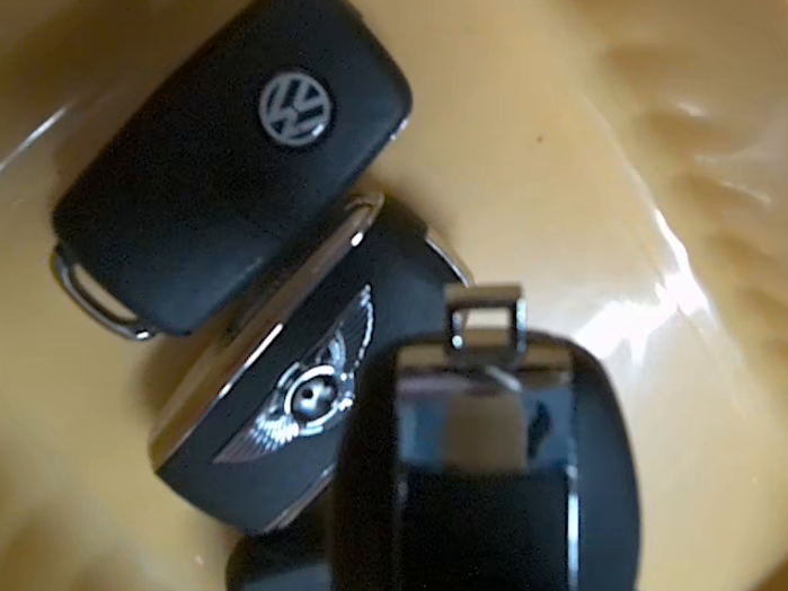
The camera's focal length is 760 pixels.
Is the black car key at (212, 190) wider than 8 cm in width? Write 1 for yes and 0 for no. 0
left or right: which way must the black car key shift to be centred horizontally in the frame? right
